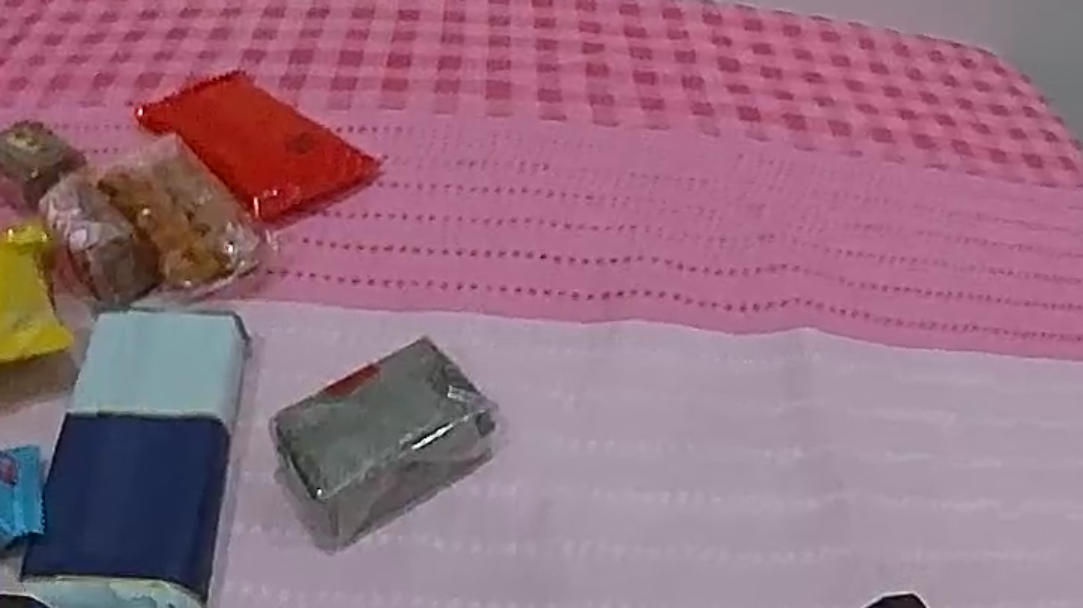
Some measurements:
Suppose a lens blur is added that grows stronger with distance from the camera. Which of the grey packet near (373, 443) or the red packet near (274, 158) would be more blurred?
The red packet.
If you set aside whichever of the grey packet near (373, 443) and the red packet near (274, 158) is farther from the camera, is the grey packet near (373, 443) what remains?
Yes.
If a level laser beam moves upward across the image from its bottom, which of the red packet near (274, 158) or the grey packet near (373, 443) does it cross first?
The grey packet.
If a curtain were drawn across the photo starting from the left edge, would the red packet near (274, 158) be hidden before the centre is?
Yes.
